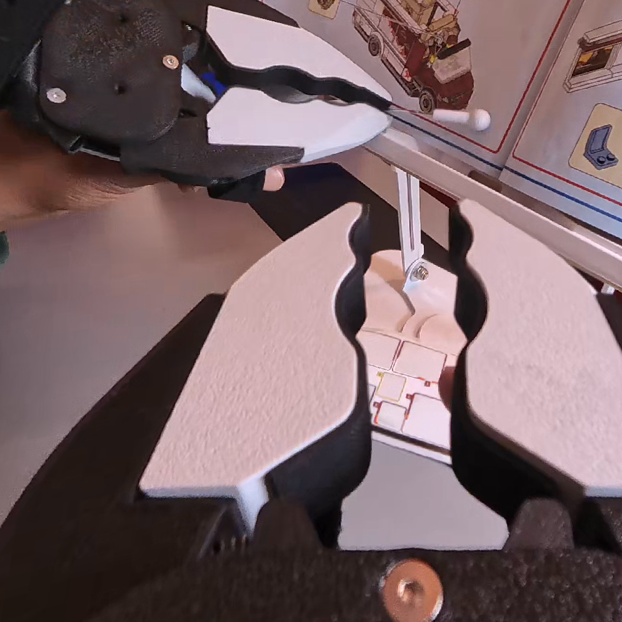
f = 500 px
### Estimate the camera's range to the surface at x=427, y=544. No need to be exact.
27 cm

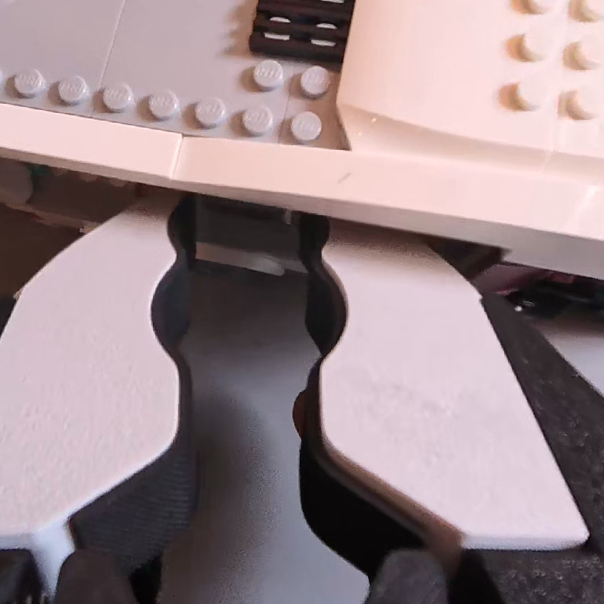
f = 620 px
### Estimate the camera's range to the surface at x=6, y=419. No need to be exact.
7 cm

